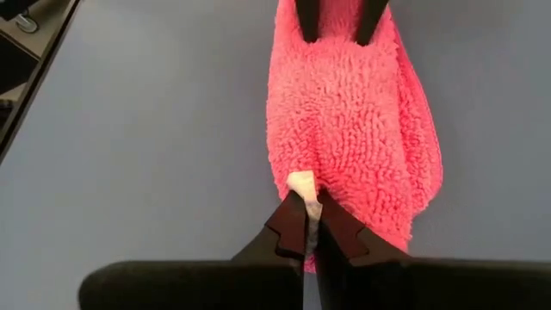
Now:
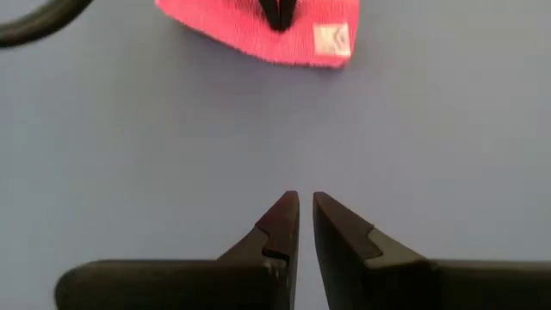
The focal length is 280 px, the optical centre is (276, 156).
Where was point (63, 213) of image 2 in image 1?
[146, 207]
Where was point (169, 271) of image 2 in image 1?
on the gripper
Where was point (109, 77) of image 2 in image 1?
[182, 44]
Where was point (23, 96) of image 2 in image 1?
[101, 82]
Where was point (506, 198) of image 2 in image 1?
out of view
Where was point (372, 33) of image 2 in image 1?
out of view
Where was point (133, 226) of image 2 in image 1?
[229, 221]
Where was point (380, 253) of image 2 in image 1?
on the gripper
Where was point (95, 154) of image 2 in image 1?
[175, 133]
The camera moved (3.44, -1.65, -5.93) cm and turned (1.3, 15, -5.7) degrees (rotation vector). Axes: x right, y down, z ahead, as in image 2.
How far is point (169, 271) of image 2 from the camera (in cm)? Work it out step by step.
Match in image 1: it moves with the camera, so can't triangulate
Depth ≈ 3.4 cm
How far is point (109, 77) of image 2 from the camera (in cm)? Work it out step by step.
Match in image 1: (182, 44)
Lens distortion: small
Without the rotation = (182, 44) rotated by (-1.3, -15, 5.7) degrees = (106, 24)
Disparity in y = 24 - 77 = -53 px
Pixels from centre = 24 - 156 = -132 px
Depth = (focal length · move down - pixels from centre · move ahead) / disparity = (280 · (-1.65) - (-132) · (-5.93)) / (-53) = (-462 - 782.76) / (-53) = -1244.76 / (-53) = 23.5 cm
